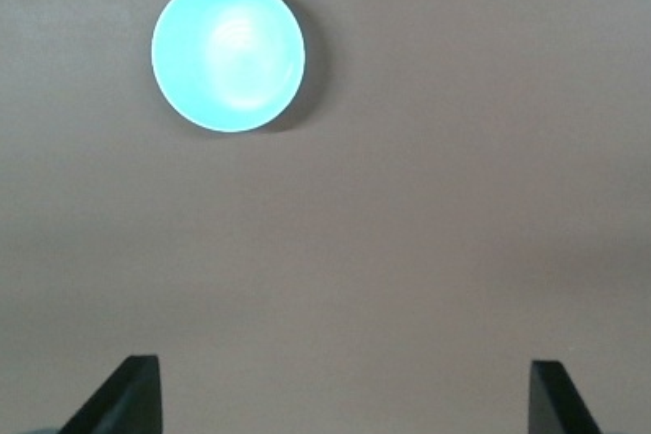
Operator: How far sideways must you move the gripper to be aligned with the light blue bowl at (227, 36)?
(A) right 12.2cm (B) left 12.2cm
Robot: B
Operator: How much approach distance remains between the fingertips and the light blue bowl?
(A) 37.3cm (B) 55.2cm
Robot: A
Operator: In the hand cam, gripper up or down to aim squarely at the light blue bowl?
(A) down (B) up
Robot: B
